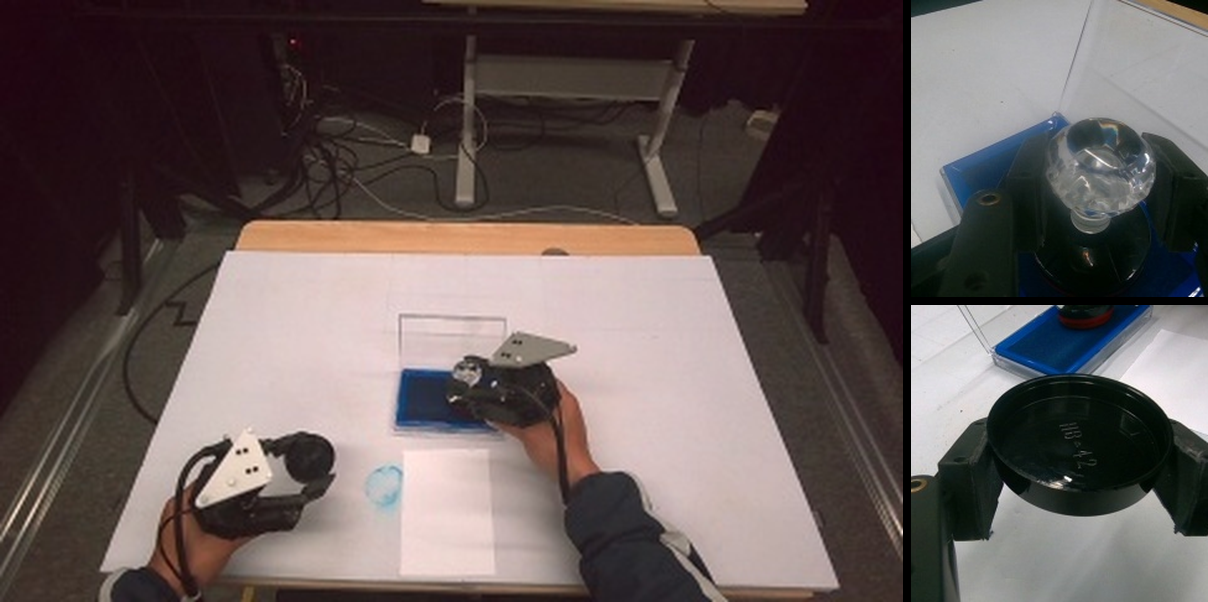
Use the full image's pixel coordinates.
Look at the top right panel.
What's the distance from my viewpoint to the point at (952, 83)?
256 mm
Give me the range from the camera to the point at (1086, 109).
221 mm
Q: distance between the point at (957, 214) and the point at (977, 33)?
244 mm
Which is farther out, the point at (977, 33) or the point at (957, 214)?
The point at (977, 33)
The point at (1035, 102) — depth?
230 mm
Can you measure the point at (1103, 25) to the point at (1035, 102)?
170 mm
